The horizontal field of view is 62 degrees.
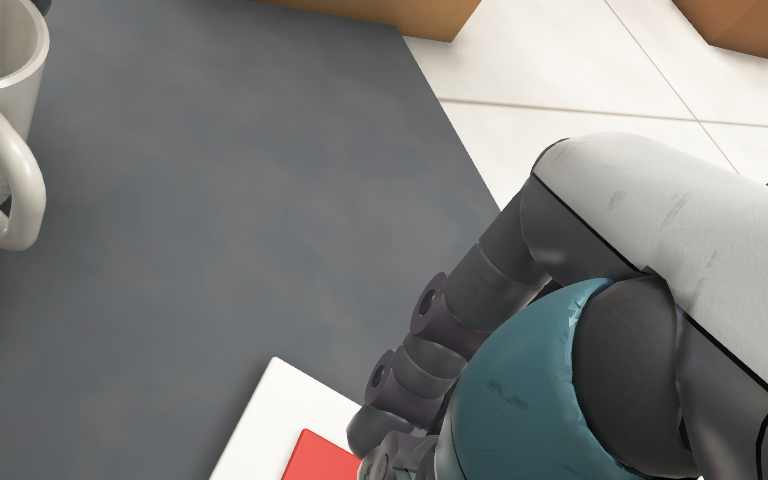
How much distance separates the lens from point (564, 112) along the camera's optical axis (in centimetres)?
65.9

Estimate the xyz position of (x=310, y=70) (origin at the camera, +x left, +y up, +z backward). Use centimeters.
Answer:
(5.4, 12.5, -47.1)

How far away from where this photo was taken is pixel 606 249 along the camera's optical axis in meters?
0.108

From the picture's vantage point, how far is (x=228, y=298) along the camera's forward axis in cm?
32.8

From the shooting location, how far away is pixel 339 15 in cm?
53.2

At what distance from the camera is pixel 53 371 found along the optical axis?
0.876 ft

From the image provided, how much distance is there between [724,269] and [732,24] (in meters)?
1.135

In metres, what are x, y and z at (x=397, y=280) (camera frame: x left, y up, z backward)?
(-0.008, -0.025, -0.394)

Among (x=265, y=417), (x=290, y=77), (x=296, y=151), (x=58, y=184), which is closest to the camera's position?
(x=265, y=417)

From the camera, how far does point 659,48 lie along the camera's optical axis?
927 millimetres

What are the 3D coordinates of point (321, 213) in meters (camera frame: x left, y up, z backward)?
(0.039, 0.016, -0.394)

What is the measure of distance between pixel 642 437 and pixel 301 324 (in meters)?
0.265

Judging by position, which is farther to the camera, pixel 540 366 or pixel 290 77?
pixel 290 77

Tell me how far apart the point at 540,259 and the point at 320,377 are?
0.689 ft

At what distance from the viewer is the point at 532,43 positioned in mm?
718

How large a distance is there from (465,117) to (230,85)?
0.222 m

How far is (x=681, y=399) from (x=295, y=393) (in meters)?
0.240

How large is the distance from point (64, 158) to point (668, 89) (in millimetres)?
769

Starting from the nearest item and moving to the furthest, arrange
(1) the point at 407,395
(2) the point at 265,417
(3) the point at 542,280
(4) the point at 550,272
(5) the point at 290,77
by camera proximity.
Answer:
1. (4) the point at 550,272
2. (3) the point at 542,280
3. (1) the point at 407,395
4. (2) the point at 265,417
5. (5) the point at 290,77

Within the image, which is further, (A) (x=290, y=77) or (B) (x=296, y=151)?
(A) (x=290, y=77)

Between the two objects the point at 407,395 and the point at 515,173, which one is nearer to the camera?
the point at 407,395

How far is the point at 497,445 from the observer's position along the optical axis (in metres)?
0.106

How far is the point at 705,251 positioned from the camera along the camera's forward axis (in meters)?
0.089
